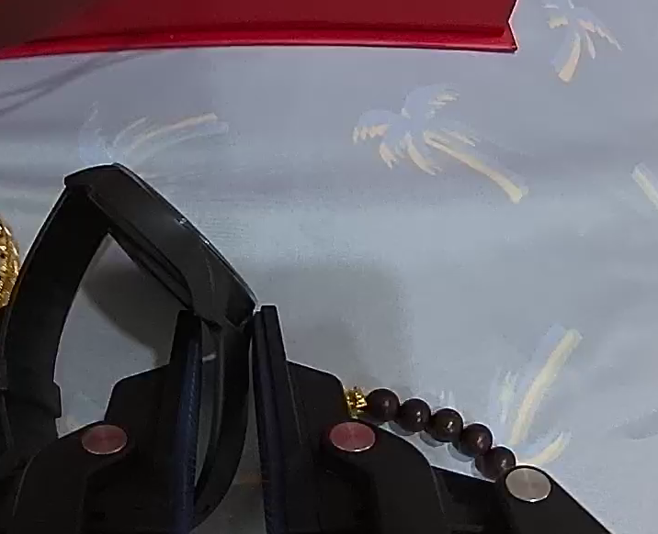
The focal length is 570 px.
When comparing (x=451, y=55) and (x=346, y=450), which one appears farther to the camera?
(x=451, y=55)

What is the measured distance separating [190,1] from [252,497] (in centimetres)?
14.7

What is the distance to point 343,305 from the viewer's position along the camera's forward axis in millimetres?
142

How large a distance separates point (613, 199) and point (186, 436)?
0.478 feet

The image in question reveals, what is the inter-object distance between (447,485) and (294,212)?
0.299 ft

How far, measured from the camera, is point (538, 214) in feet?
0.523

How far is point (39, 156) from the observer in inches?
6.11

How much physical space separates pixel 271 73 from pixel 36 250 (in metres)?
0.100

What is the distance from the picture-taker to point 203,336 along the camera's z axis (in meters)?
0.107

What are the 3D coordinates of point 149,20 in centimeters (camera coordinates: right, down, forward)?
(-5.9, -8.2, 17.1)

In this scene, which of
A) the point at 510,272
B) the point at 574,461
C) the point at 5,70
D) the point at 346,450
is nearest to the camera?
the point at 346,450

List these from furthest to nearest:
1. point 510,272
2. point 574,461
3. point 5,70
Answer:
1. point 5,70
2. point 510,272
3. point 574,461

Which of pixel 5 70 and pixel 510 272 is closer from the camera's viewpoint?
pixel 510 272

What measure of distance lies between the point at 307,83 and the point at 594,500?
0.149m

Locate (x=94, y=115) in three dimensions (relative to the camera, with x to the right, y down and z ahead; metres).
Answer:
(-0.073, -0.047, 0.164)

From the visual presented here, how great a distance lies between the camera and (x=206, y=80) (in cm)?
17.4

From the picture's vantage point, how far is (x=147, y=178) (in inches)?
6.09

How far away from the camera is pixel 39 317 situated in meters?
0.115

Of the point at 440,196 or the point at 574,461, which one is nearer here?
the point at 574,461

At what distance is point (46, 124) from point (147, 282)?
0.069m

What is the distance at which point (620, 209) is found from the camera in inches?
6.43

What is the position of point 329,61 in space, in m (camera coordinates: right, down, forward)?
(0.001, -0.068, 0.182)

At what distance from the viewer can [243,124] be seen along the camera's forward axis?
167 millimetres
